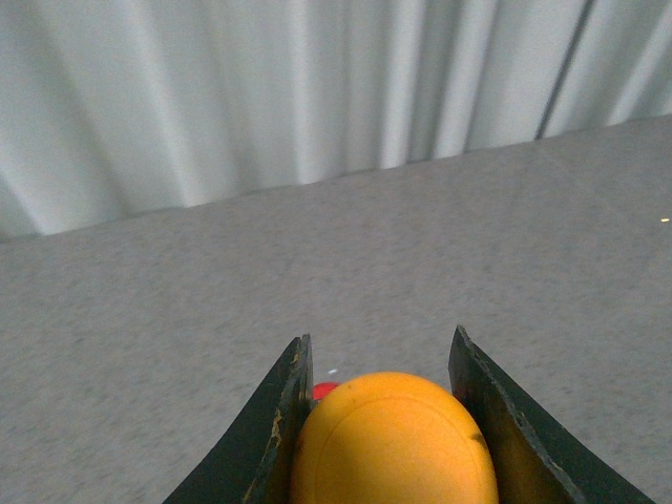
How far away does pixel (455, 129) sit from the point where this was shot? Reply in plain English.
=> Pixel (455, 129) has a depth from the camera of 54.8 centimetres.
Between pixel (184, 173) and pixel (628, 109), which is further from where the shot was taken? Reply in plain English.
=> Between pixel (184, 173) and pixel (628, 109), the one that lies farther from the camera is pixel (628, 109).
How far off is pixel (455, 129) from pixel (104, 479)? Reply in plain English.
=> Measured in 3D, the distance from pixel (104, 479) to pixel (455, 129) is 52.1 centimetres.
Looking at this photo, what's the depth of pixel (104, 479)? Reply in plain English.
=> The depth of pixel (104, 479) is 28.4 centimetres.
